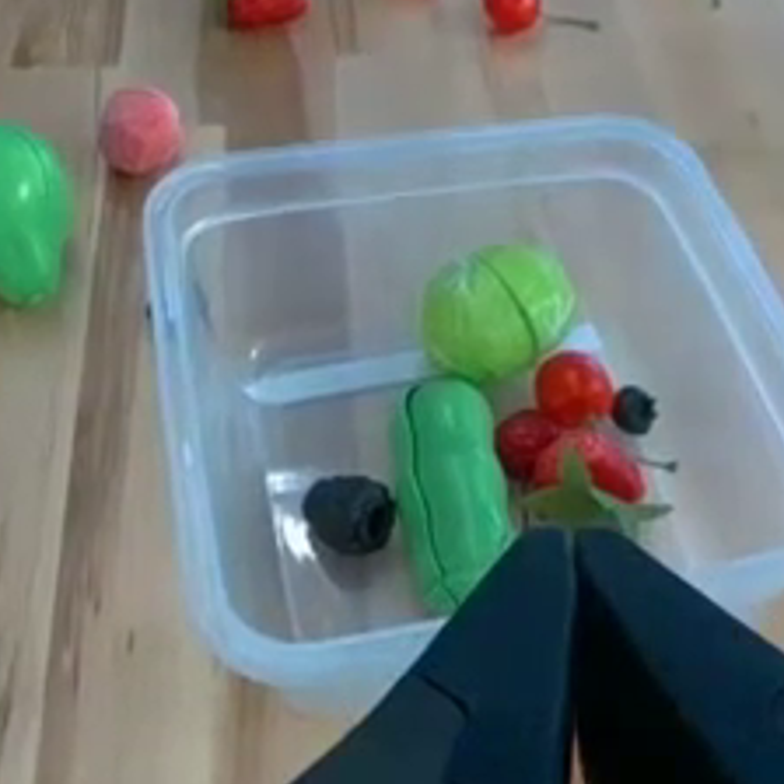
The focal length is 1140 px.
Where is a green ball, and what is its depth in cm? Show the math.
Pixel: (502, 295)
Edge pixels: (425, 348), (566, 277)
Span in the image = √((566 − 425)² + (348 − 277)²) = 158 px
True span ≈ 5.0 cm
Distance = focal length × true span ÷ span in the image = 1140 × 5.0 ÷ 158 = 36.1 cm
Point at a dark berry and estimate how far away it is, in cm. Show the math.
Pixel: (348, 502)
Edge pixels: (306, 516), (393, 516)
Span in the image = 393 − 306 = 87 px
True span ≈ 2.5 cm
Distance = focal length × true span ÷ span in the image = 1140 × 2.5 ÷ 87 = 32.8 cm
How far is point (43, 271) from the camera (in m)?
0.375
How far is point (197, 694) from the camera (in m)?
0.308
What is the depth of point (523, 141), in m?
0.370
